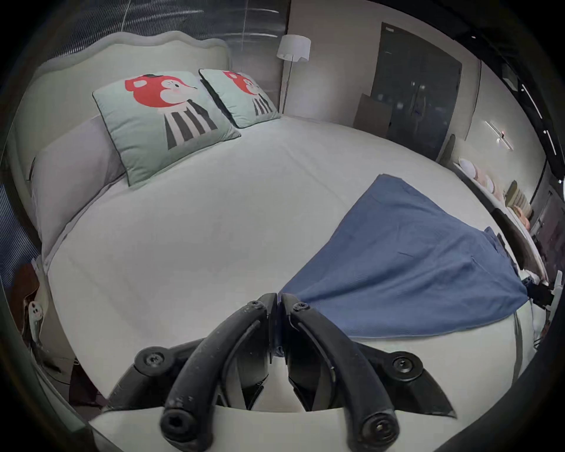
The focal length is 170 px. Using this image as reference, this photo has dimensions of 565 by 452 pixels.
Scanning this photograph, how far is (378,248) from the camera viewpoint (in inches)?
8.05

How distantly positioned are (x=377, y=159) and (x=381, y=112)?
1.400 meters

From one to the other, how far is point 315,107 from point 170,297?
276.9cm

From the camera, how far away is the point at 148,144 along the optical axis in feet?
0.922

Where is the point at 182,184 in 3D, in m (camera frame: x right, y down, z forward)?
(-0.204, -0.083, 0.294)

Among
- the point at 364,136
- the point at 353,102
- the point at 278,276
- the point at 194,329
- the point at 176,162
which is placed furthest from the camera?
the point at 353,102

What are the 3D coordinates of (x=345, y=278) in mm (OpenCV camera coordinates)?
(68, 58, 170)

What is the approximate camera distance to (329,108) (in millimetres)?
2055

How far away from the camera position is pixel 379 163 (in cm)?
48.7

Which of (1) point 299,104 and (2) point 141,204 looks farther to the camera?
(1) point 299,104

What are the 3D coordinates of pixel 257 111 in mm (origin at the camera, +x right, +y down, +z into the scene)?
(-129, -564, 700)

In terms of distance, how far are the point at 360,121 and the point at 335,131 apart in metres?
1.033

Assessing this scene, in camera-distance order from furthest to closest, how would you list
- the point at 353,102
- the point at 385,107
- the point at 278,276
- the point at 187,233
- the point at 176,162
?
1. the point at 353,102
2. the point at 385,107
3. the point at 176,162
4. the point at 187,233
5. the point at 278,276

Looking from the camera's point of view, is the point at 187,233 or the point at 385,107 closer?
the point at 187,233

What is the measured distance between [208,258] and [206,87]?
86.3 centimetres

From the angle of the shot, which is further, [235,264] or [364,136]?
[364,136]

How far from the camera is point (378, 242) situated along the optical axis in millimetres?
213

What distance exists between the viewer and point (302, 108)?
84.70 inches

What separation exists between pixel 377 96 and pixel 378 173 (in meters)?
2.451

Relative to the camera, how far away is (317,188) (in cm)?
31.4

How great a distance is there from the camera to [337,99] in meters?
1.922

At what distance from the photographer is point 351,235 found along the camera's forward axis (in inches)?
8.68

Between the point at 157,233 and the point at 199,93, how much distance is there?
48.9cm
